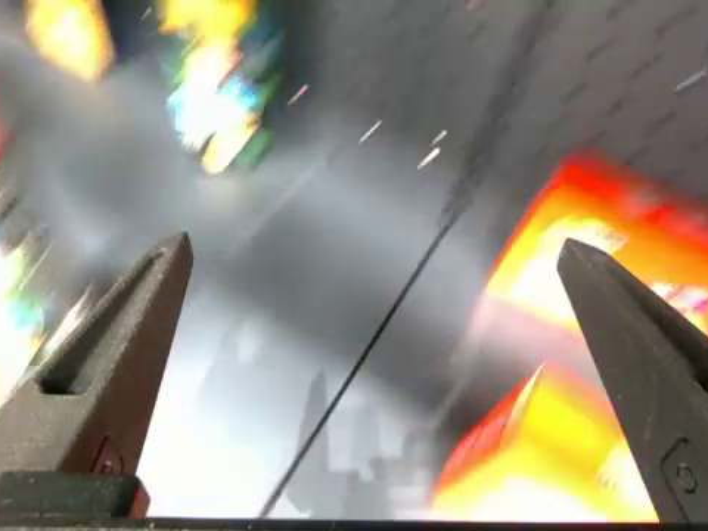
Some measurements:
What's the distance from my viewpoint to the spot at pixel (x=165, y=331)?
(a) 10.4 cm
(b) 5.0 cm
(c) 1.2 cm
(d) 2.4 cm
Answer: a
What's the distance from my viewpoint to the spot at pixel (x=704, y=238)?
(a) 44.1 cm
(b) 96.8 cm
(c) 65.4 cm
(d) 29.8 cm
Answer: d
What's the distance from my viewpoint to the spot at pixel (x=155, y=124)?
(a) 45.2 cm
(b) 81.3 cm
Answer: a
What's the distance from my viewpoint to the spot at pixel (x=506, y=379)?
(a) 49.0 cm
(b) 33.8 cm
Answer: b
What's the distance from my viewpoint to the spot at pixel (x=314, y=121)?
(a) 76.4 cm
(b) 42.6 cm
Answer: b
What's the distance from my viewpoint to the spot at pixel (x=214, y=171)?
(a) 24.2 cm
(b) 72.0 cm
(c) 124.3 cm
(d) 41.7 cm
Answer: d
